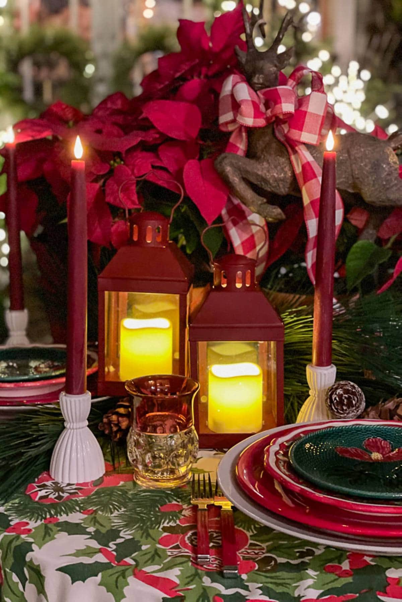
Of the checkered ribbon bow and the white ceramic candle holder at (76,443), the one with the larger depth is the checkered ribbon bow.
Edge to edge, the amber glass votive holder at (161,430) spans 7 cm.
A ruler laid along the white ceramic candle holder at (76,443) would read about 9 cm.
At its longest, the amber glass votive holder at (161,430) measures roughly 12 cm.
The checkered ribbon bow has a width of 15 cm.
